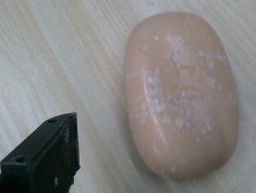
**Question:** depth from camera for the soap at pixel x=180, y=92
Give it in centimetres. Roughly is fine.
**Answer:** ~12 centimetres.

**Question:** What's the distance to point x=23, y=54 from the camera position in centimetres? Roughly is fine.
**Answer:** ~16 centimetres.

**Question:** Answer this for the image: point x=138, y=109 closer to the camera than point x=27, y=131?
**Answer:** Yes.

